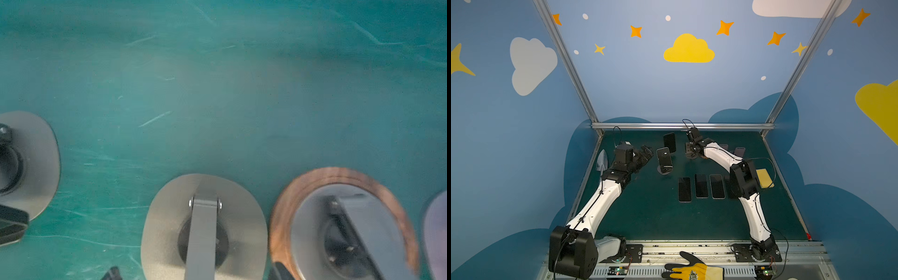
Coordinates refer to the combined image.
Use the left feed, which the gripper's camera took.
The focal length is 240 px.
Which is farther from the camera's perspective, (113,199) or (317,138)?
(317,138)

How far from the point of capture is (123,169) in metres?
0.17

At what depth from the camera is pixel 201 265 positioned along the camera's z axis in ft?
0.37

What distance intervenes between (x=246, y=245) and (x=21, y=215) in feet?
0.45

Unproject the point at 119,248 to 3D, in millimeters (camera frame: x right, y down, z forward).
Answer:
(-71, 68, 152)

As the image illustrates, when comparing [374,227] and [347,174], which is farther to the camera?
[347,174]

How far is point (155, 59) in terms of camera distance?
0.615 feet

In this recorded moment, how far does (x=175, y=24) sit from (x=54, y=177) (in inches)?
5.83

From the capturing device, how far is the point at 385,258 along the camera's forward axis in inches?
5.10

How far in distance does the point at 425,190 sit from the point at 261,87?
13.1 centimetres

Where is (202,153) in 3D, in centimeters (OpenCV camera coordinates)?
(-1.6, 0.9, 17.4)

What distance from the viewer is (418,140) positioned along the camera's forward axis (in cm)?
19.6

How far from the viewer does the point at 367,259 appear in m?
0.13

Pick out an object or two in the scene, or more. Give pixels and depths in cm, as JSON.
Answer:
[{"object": "phone stand", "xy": [241, 241], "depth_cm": 16.1}]

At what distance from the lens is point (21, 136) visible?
0.16 m

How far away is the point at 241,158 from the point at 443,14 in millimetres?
204

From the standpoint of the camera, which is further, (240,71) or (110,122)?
(240,71)

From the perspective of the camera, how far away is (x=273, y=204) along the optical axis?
0.562ft
